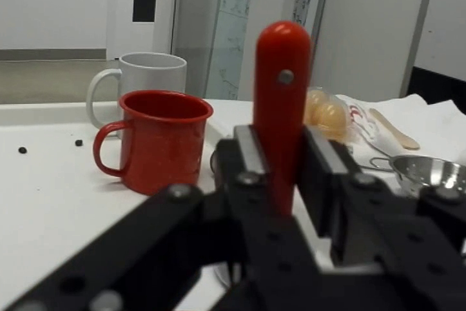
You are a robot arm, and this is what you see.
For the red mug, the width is 9.6 cm.
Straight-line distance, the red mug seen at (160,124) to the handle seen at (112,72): 14.7 cm.
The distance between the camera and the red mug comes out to 41.1 cm.
